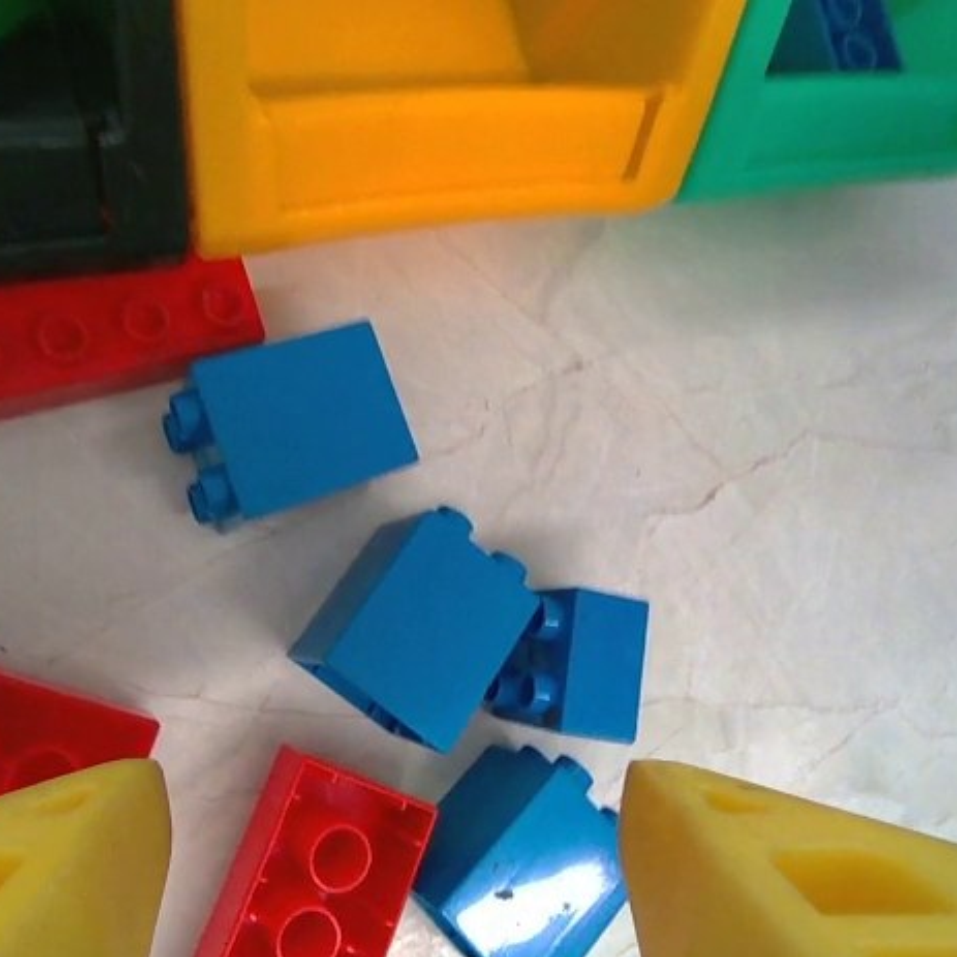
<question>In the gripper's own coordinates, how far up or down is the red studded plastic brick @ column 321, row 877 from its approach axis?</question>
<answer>Down: 64 mm</answer>
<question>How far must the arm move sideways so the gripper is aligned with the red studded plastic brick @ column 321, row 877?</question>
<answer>Left: 14 mm</answer>
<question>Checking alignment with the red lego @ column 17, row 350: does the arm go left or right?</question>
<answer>Left</answer>
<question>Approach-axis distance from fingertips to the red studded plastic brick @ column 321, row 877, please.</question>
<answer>42 mm</answer>
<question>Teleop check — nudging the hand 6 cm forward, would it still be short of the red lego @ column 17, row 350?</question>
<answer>Yes</answer>
